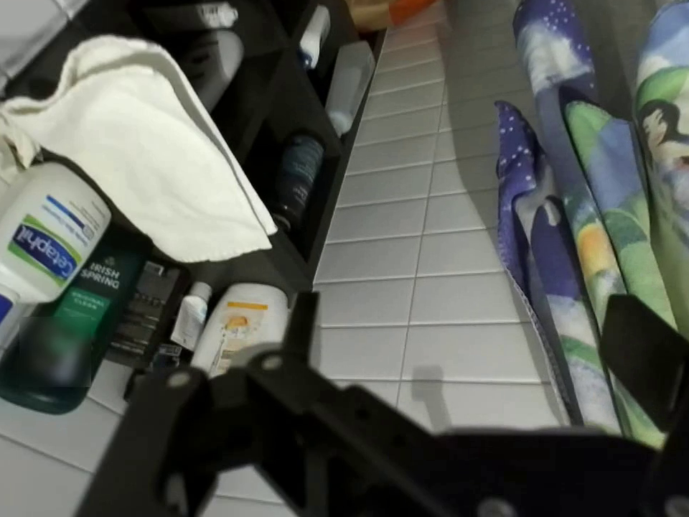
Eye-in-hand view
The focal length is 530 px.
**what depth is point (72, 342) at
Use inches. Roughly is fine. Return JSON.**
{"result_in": 22}

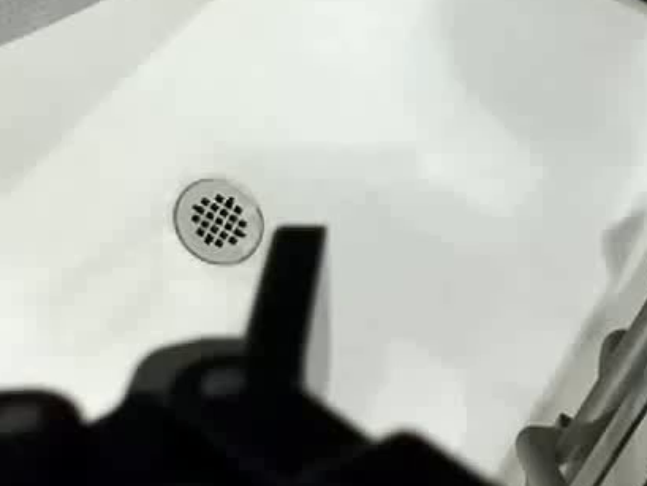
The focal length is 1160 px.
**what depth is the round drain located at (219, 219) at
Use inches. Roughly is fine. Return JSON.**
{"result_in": 59}

